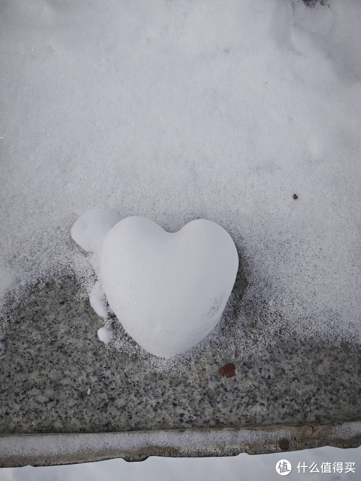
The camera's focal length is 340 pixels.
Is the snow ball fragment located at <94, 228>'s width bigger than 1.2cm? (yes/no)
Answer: Yes.
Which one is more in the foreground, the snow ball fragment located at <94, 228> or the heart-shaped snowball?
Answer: heart-shaped snowball
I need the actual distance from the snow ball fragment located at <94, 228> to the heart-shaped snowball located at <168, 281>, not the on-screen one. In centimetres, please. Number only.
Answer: 7.5
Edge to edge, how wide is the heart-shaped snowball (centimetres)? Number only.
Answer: 8.2
